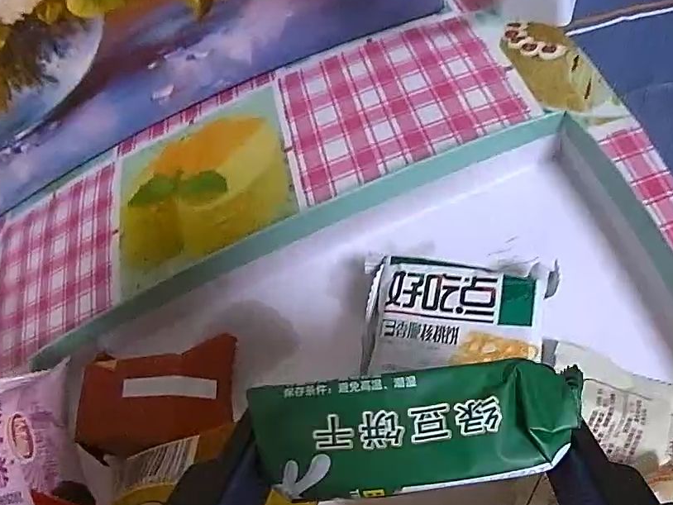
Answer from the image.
To get the green packet at (386, 434) over to the purple bun packet at (18, 445), would it have to go right or left in the image?
Answer:
Left.
Is the green packet at (386, 434) wider than a width of 48 mm? Return a boolean.
Answer:
False
